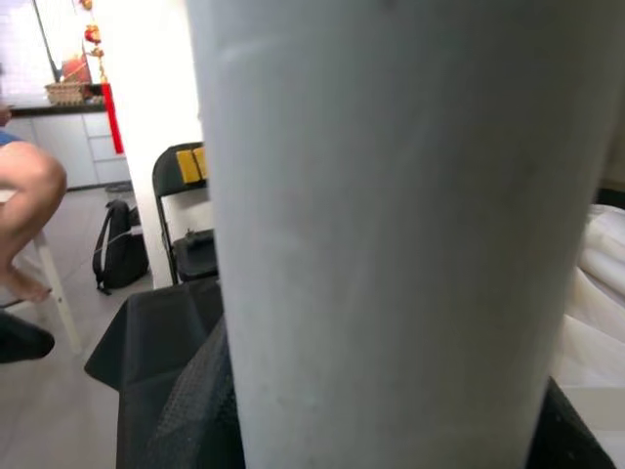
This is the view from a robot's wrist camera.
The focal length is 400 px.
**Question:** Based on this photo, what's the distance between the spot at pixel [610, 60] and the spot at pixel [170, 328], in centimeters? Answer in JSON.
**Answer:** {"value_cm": 44.8}

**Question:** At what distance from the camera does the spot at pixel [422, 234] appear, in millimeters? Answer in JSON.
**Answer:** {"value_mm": 51}

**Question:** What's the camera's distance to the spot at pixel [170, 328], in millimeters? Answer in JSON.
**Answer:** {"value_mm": 432}

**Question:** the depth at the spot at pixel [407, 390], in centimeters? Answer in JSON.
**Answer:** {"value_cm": 5.9}

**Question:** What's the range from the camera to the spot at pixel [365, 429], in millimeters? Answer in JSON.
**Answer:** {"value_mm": 62}

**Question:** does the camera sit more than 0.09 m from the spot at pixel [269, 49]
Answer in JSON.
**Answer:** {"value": false}

